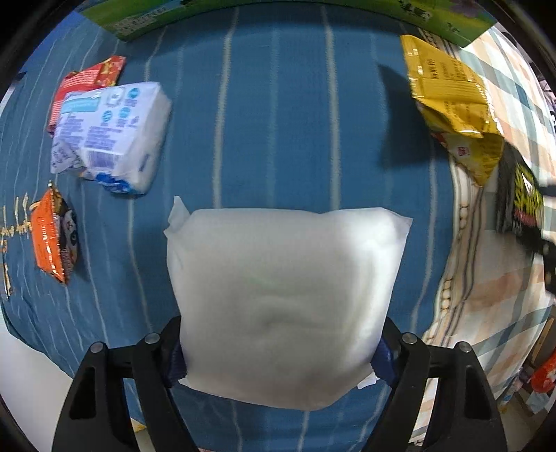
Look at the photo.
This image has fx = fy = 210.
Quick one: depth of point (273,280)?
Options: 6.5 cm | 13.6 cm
6.5 cm
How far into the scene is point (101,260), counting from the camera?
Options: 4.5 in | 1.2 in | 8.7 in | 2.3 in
4.5 in
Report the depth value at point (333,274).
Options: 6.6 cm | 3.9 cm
6.6 cm
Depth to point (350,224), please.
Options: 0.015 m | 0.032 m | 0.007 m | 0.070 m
0.070 m
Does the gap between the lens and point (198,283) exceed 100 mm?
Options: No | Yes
No
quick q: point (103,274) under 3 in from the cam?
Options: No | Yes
No
